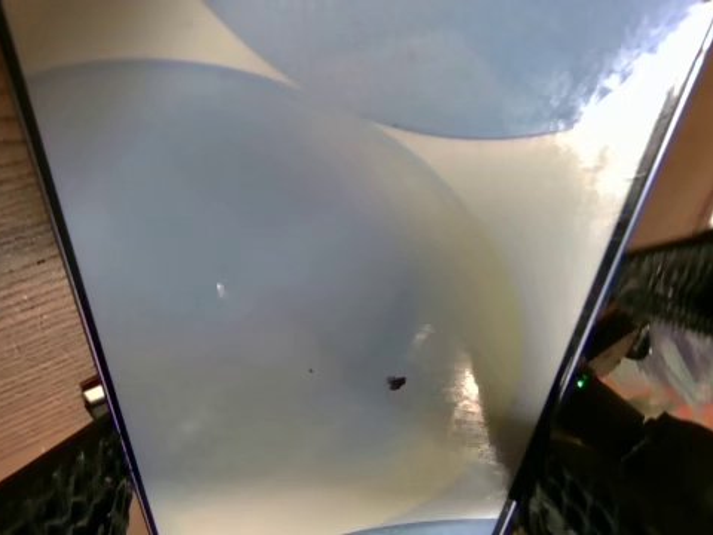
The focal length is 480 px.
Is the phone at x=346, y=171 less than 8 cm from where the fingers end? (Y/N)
Y
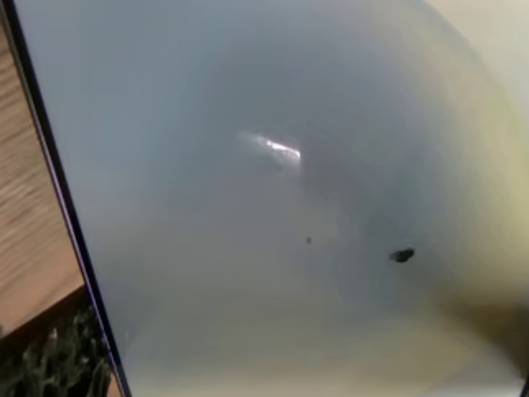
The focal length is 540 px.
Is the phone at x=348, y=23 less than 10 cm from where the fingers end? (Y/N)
Y
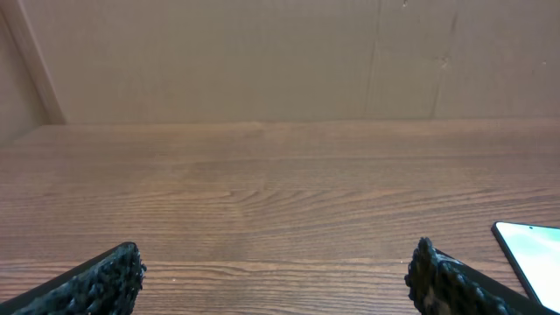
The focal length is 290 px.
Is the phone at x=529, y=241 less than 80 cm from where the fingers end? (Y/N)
Y
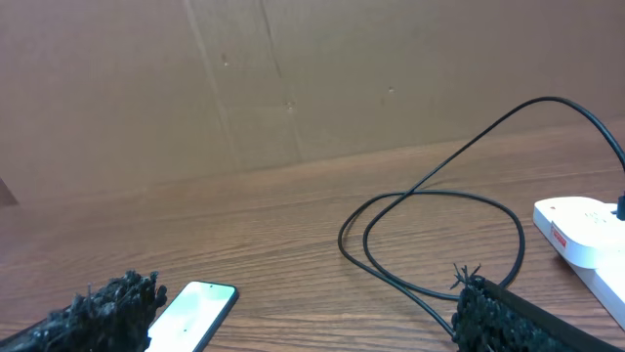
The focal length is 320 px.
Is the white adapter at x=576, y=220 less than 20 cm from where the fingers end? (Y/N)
N
